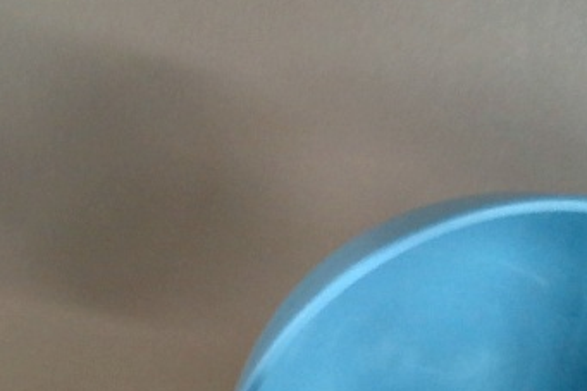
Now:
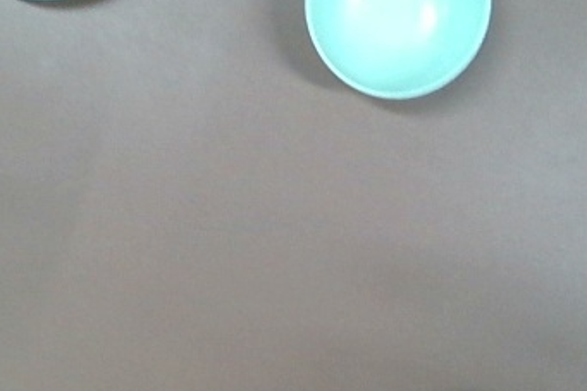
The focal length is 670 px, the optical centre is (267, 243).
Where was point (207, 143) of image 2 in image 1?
out of view
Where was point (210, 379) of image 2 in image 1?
out of view
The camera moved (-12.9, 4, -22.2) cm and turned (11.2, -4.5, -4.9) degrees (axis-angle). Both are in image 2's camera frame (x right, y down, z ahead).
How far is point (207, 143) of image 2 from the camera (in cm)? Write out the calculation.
Same point in image 1: out of view, so can't triangulate
Depth ≈ 56.7 cm
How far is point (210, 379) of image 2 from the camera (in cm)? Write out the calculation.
Same point in image 1: out of view, so can't triangulate
Depth ≈ 60.7 cm
